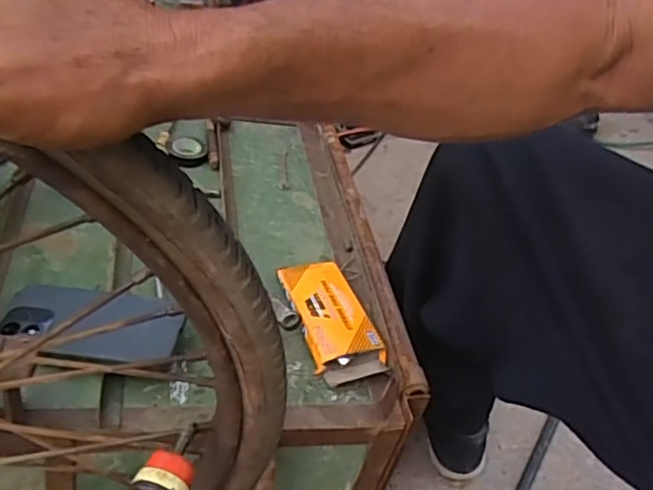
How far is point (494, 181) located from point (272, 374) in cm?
27.6

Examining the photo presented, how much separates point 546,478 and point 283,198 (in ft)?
1.710

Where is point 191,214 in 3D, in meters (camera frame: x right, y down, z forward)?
(-0.064, -0.014, 0.291)

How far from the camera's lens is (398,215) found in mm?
1257

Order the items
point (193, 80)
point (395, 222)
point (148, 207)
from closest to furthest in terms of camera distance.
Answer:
1. point (193, 80)
2. point (148, 207)
3. point (395, 222)

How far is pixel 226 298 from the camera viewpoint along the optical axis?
0.320m

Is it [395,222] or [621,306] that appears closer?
[621,306]

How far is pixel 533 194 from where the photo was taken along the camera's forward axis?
0.507 m

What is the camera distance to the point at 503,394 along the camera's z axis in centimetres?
60.1

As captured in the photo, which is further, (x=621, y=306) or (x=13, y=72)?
(x=621, y=306)

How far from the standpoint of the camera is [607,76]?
1.074 ft

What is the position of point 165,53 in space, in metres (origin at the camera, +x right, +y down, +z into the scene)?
(-0.061, -0.072, 0.233)

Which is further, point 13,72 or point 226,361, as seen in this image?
point 226,361

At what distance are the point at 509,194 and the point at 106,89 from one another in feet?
1.271

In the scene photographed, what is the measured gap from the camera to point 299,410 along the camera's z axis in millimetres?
583

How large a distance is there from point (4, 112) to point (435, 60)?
190mm

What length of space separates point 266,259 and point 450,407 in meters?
0.289

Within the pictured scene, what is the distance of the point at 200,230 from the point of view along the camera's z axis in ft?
0.971

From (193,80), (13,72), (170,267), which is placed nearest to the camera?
(13,72)

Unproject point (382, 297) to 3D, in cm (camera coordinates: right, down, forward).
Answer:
(6.3, 5.9, 69.4)

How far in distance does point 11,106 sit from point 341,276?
0.528 meters

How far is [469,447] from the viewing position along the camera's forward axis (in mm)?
813

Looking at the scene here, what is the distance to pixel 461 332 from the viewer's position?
2.063 feet
